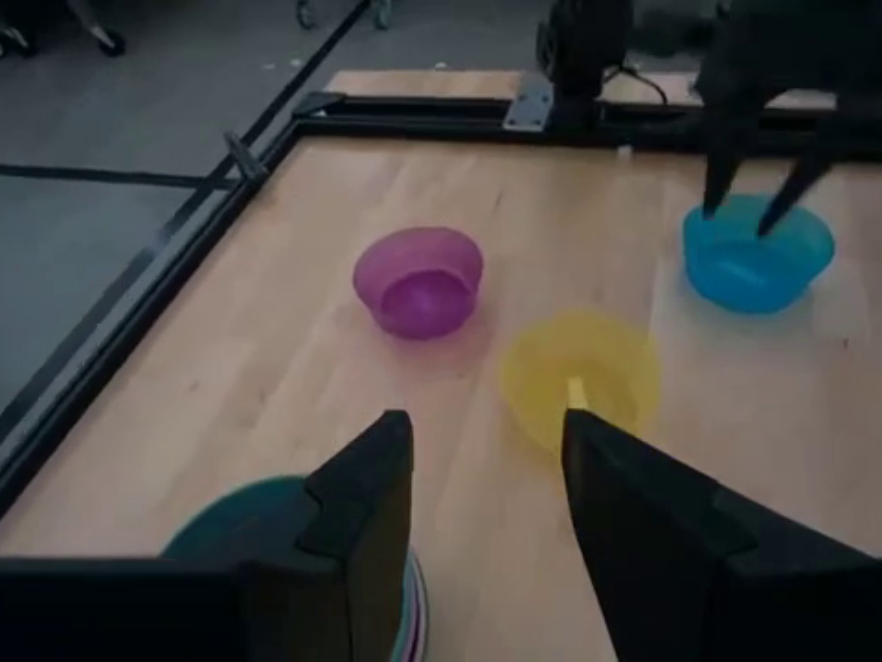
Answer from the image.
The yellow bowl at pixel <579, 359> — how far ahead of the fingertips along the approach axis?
about 0.363 m
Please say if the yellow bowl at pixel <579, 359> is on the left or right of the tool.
right
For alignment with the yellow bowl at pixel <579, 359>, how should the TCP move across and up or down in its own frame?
0.105 m right; 0.132 m down
